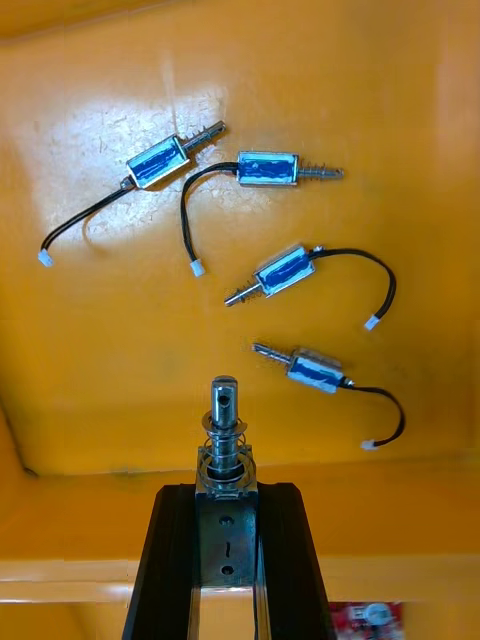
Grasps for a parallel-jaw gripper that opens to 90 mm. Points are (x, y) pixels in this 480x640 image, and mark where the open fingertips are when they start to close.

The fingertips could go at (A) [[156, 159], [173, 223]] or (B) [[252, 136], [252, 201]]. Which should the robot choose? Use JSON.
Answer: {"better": "B", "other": "misses"}

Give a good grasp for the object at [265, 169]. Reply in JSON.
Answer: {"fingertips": [[241, 136], [255, 204]]}

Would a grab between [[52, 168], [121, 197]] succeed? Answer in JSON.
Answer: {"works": false, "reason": "misses"}

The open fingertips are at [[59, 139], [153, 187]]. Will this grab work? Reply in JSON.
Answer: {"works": false, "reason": "misses"}

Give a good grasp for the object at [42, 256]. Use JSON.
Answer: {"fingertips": [[39, 220], [106, 247]]}

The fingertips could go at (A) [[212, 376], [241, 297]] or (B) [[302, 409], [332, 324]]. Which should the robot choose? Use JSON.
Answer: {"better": "B", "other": "misses"}

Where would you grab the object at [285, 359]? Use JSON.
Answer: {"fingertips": [[300, 393], [324, 338]]}

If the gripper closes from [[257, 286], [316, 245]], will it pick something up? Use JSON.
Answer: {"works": false, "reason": "too_narrow"}

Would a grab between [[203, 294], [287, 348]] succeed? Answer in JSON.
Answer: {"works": false, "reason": "slips"}

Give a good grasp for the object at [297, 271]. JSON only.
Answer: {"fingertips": [[272, 233], [299, 297]]}

